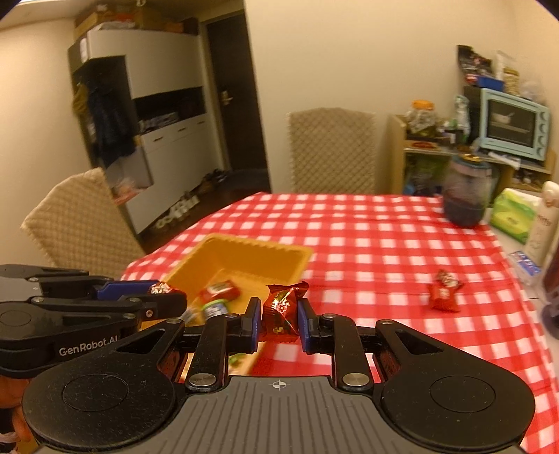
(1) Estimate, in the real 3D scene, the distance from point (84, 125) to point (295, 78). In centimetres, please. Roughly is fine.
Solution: 184
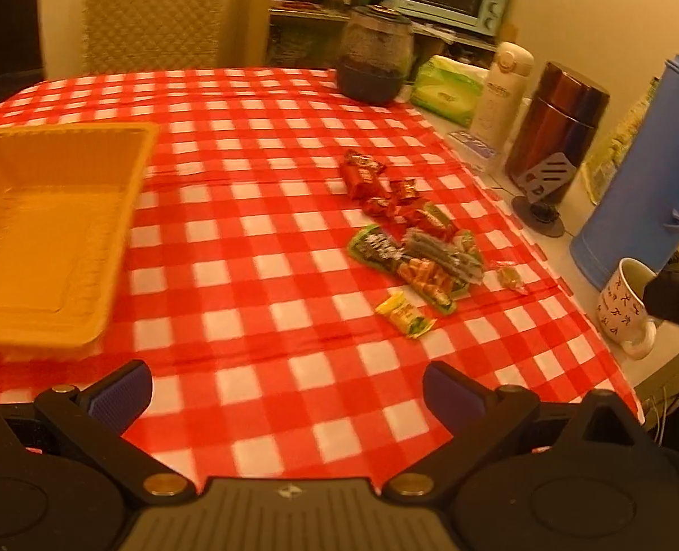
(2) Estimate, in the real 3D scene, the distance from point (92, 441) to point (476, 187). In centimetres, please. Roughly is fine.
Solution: 55
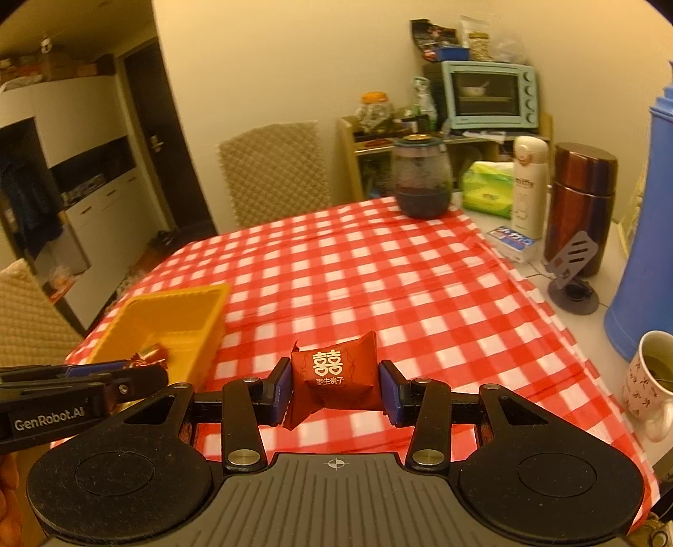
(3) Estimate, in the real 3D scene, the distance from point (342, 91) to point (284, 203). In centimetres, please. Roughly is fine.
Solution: 60
